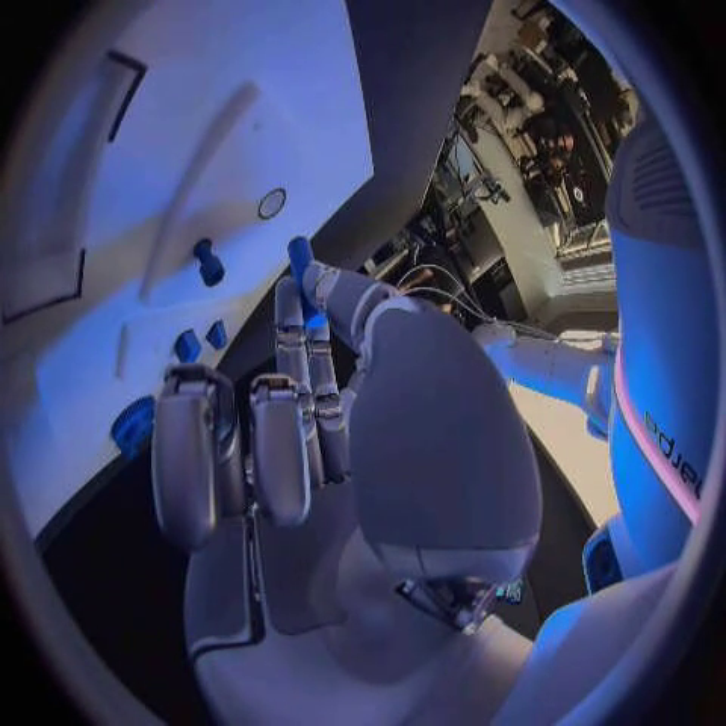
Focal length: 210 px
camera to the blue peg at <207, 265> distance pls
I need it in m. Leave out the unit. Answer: 0.09
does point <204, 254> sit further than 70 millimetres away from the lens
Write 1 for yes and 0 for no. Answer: 1
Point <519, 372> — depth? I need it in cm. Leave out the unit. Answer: 36
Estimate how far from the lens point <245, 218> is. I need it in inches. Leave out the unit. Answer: 4
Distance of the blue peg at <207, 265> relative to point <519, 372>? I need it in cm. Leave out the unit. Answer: 51
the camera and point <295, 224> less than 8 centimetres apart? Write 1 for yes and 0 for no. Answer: 0
